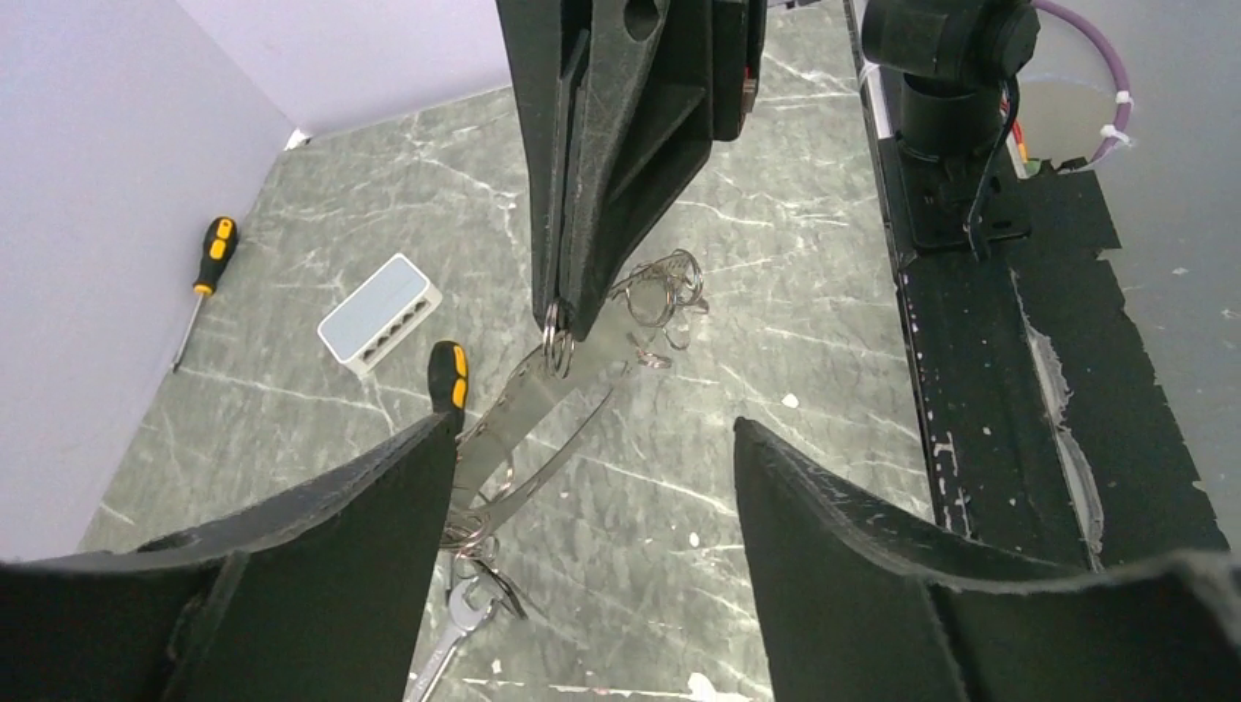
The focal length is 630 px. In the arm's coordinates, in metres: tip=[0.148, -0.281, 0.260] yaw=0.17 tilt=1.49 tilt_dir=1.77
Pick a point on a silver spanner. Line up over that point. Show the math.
Silver spanner: at (467, 617)
Going straight down, the gripper lands at: (765, 629)
Gap right in the image: about -0.184 m
Gap up in the image: about 0.015 m
Image right, in the arm's axes = (cos(yaw), sin(yaw)) = (cos(0.17), sin(0.17)) = (0.986, 0.169)
Image up, in the arm's axes = (-sin(yaw), cos(yaw)) = (-0.169, 0.986)
Move = gap right * image right + gap up * image up = -0.184 * (0.986, 0.169) + 0.015 * (-0.169, 0.986) = (-0.184, -0.016) m
New position = tip + move = (0.148, -0.281) + (-0.184, -0.016) = (-0.036, -0.297) m
Length of the move = sqrt((-0.184)^2 + (-0.016)^2) = 0.185 m
Already lined up (within 0.02 m)? 0.185 >= 0.02, so no
